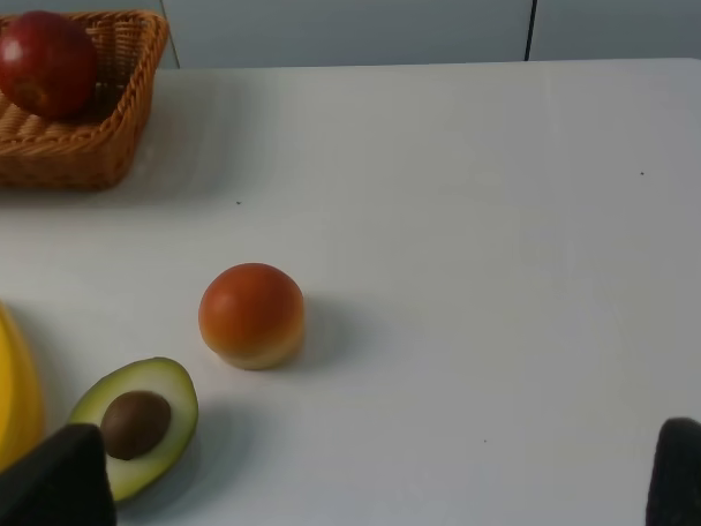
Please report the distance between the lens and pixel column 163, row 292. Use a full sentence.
From the lens, pixel column 163, row 292 is about 0.484 m away.
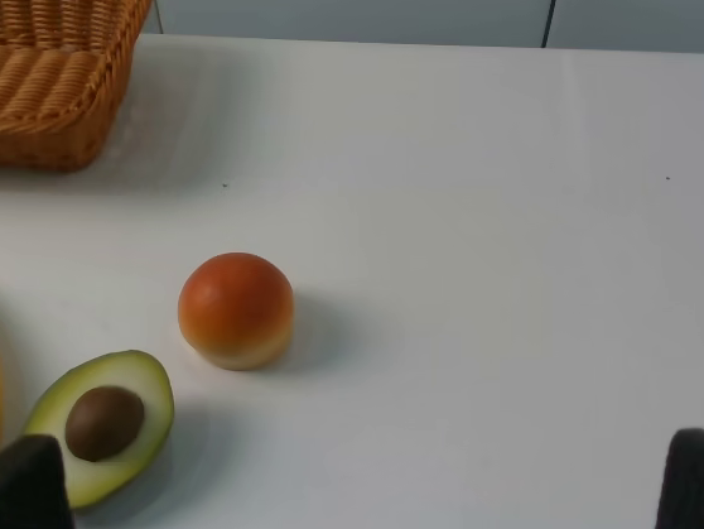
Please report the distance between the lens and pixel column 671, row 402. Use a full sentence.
From the lens, pixel column 671, row 402 is about 0.422 m away.
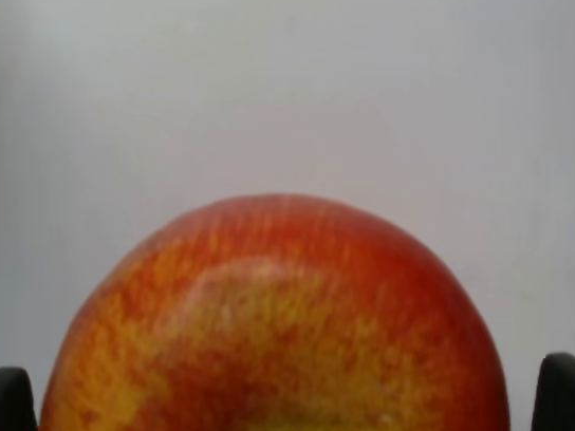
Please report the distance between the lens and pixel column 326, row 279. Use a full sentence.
From the lens, pixel column 326, row 279 is about 0.090 m away.
